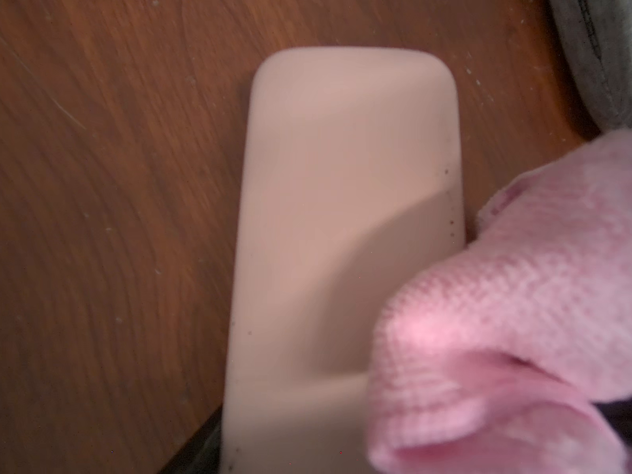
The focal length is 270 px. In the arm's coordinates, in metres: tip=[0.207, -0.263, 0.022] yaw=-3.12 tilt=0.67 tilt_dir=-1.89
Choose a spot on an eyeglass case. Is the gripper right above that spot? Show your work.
Eyeglass case: at (346, 197)
Going straight down, the gripper lands at: (344, 376)
Gap right in the image ~ -0.007 m
Gap up in the image ~ 0.060 m
Image right, in the arm's axes = (cos(yaw), sin(yaw)) = (cos(-3.12), sin(-3.12)) = (-1.000, -0.022)
Image up, in the arm's axes = (-sin(yaw), cos(yaw)) = (0.022, -1.000)
Move = gap right * image right + gap up * image up = -0.007 * (-1.000, -0.022) + 0.060 * (0.022, -1.000) = (0.008, -0.060) m
Goal = tip + move = (0.207, -0.263) + (0.008, -0.060) = (0.215, -0.323) m
Distance to move = sqrt(0.008**2 + (-0.060)**2) = 0.061 m
Lined up (within 0.02 m)? 0.061 >= 0.02, so no
